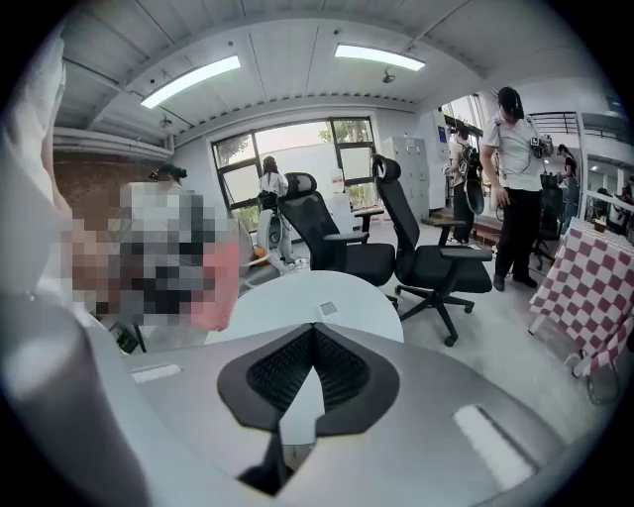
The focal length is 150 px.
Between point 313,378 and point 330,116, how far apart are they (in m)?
4.22

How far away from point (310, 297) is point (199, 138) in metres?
4.10

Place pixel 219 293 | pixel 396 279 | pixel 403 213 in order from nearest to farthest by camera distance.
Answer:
1. pixel 219 293
2. pixel 403 213
3. pixel 396 279

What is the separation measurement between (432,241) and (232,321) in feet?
9.67

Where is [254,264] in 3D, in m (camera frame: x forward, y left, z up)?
(1.222, 0.517, -0.115)

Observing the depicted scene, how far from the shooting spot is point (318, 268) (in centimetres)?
107.4

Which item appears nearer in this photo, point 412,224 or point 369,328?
point 369,328

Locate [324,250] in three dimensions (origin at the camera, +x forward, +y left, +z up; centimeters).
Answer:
(109.8, -7.0, 1.0)

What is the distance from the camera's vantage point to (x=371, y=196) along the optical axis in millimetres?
3596

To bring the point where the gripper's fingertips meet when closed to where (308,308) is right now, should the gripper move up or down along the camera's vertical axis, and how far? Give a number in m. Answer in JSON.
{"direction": "down", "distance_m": 0.105}

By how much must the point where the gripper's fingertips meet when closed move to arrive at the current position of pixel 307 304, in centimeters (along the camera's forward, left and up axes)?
(30.7, 1.4, -9.9)

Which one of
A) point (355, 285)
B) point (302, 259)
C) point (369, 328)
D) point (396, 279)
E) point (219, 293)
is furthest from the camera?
point (302, 259)

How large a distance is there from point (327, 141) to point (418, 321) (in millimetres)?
3762

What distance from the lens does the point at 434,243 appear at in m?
2.13

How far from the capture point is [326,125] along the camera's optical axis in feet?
9.48

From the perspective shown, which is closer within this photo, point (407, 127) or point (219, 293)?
point (219, 293)

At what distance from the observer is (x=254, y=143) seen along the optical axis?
280.8cm

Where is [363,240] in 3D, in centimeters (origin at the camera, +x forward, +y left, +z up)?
(66.9, -22.1, 5.2)

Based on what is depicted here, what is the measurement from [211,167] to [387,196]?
3585 millimetres

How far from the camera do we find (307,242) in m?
1.01

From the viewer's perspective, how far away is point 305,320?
1.187ft

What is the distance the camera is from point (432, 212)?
308.7 centimetres

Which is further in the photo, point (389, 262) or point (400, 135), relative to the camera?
point (400, 135)

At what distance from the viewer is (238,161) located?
290.5 cm

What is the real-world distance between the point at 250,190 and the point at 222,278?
3.65 m

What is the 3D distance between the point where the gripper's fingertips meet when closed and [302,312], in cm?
30.7

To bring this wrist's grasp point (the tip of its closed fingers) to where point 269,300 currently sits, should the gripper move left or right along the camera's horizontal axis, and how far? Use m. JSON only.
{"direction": "left", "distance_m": 0.137}
